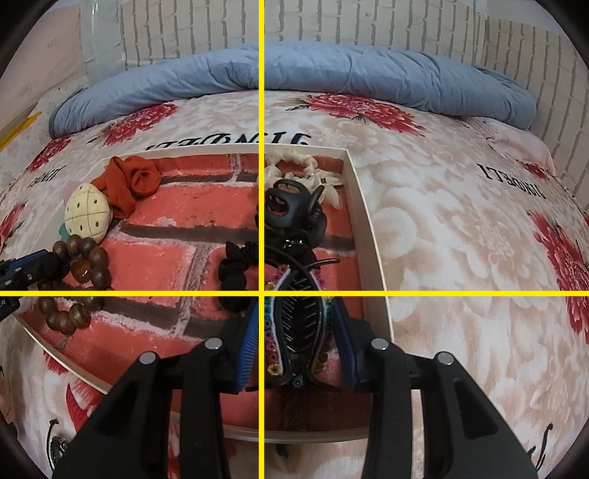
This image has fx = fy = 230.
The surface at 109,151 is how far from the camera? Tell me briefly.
Looks like 12.5 inches.
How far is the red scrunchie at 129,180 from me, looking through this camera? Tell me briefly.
6.9 inches.
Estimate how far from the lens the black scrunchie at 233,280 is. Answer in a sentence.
Its depth is about 5.4 inches.
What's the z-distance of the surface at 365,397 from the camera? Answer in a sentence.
The depth is 4.1 inches.
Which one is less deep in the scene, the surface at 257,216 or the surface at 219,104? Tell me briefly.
Closer: the surface at 257,216
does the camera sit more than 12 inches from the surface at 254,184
No.
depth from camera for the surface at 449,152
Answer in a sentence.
It's 12.5 inches away.
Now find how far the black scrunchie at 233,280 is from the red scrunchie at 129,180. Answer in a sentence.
That's roughly 6.2 inches.
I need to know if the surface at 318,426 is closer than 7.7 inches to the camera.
Yes.
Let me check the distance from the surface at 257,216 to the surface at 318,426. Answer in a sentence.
It's about 5.7 inches.
